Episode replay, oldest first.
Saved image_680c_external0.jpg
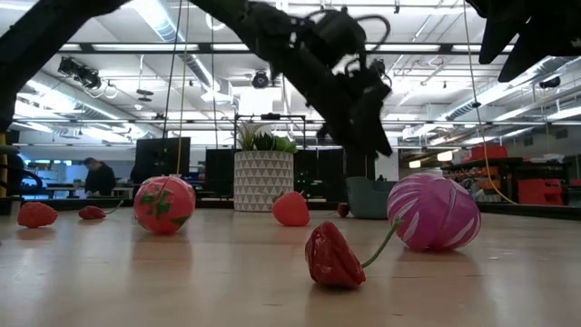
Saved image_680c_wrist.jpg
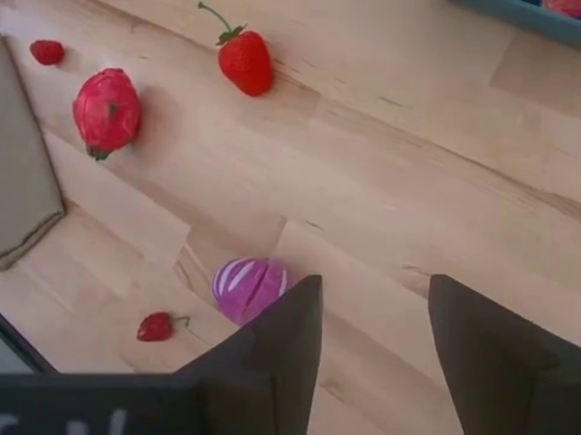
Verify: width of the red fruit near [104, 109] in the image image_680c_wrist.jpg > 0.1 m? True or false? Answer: false
